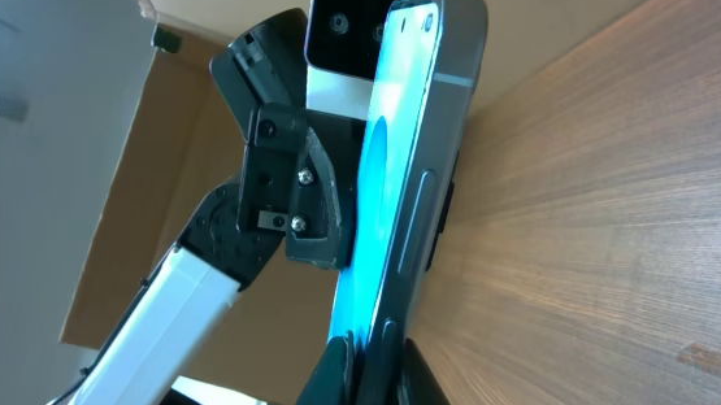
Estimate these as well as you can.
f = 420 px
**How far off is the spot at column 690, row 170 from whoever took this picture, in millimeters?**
About 346 mm.

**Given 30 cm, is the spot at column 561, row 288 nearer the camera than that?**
No.

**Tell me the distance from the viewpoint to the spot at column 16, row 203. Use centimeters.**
About 230 cm.

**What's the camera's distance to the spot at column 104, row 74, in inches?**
About 92 in.

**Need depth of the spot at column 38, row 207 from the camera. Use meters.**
About 2.30 m.

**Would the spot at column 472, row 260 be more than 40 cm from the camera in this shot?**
Yes.

